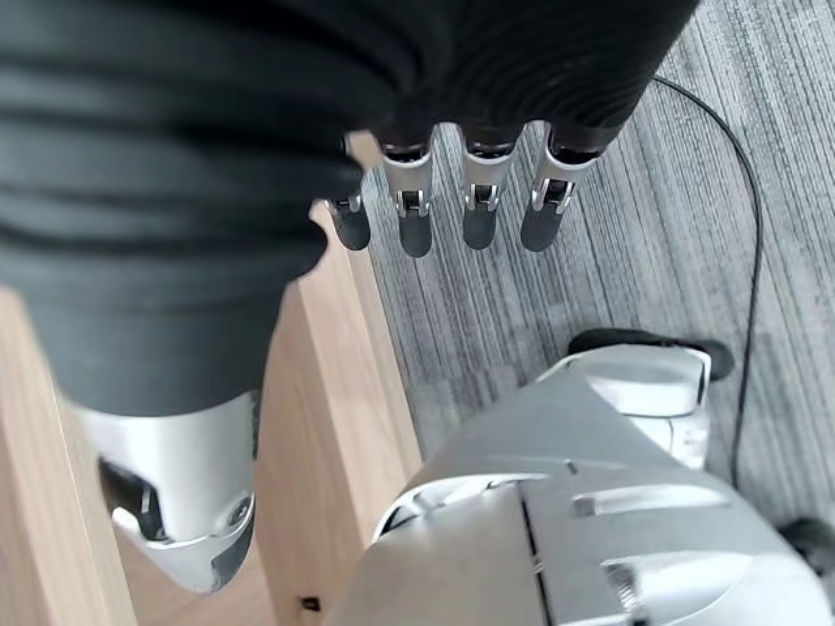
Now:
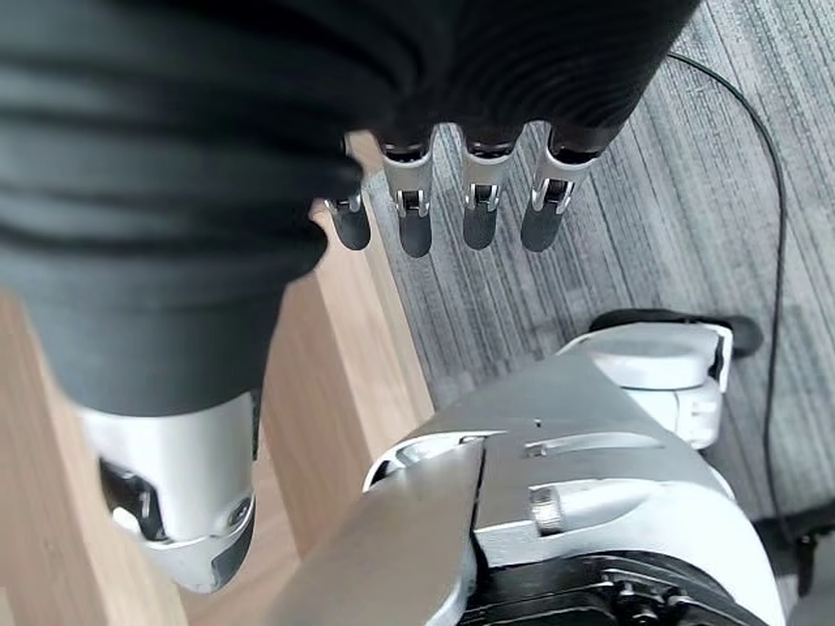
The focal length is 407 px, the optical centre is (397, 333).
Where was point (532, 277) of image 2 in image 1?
[516, 289]
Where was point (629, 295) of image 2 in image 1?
[609, 314]
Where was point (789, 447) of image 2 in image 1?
[753, 470]
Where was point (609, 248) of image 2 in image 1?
[592, 266]
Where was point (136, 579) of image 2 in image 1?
[90, 594]
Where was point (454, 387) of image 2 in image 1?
[432, 396]
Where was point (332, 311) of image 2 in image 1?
[311, 312]
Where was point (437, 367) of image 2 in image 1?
[416, 374]
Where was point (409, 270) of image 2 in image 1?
[392, 274]
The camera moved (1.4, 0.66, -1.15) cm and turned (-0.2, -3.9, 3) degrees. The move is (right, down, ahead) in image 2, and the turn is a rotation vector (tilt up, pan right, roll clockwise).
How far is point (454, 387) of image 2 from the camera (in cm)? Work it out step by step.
In image 1: (432, 396)
Lens distortion: small
With the camera's turn undone = (432, 396) rotated by (0.2, 3.9, -3) degrees = (463, 392)
Shift in x = 463 - 454 = 9 px, too small to triangulate
Depth by eye ~ 67.8 cm
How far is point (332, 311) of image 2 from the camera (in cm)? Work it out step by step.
In image 1: (311, 312)
Lens distortion: small
With the camera's turn undone = (311, 312) rotated by (0.2, 3.9, -3) degrees = (339, 315)
Shift in x = 339 - 332 = 7 px, too small to triangulate
Depth by eye ~ 69.3 cm
